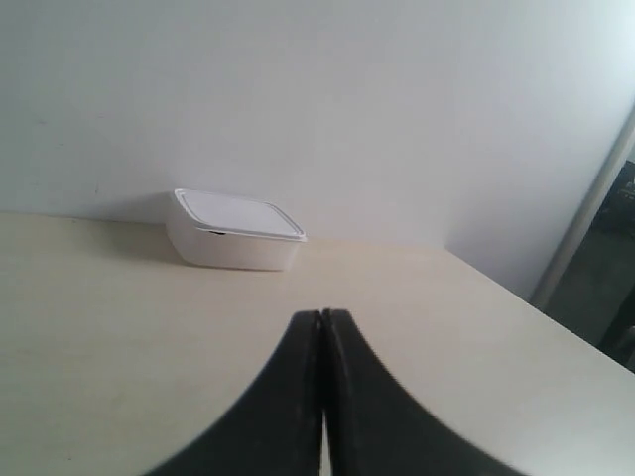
How much distance lies between pixel x=428, y=78 and pixel x=550, y=90, point to point?
Options: 251 mm | 379 mm
Answer:
379 mm
Estimate the camera's range to pixel x=189, y=247.
Options: 1436 mm | 667 mm | 3091 mm
Answer:
667 mm
Okay, pixel x=405, y=276 versus pixel x=152, y=82: which one's closer to the camera?
Options: pixel x=405, y=276 | pixel x=152, y=82
Answer:
pixel x=152, y=82
Is pixel x=541, y=128 nearer to the point the photo was taken from than pixel x=165, y=224?
Options: No | Yes
Answer:
No
How much distance separates the camera from pixel x=428, y=78?
Options: 906 mm | 1301 mm
Answer:
906 mm
